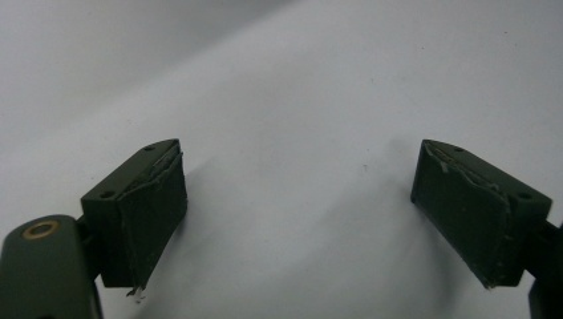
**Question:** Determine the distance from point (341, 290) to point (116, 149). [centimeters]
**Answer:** 9.6 cm

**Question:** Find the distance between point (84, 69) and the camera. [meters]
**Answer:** 0.127 m

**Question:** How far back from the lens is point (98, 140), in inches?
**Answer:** 4.4 in

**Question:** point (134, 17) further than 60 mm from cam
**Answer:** yes

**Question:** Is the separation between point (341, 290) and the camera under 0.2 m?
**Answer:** yes

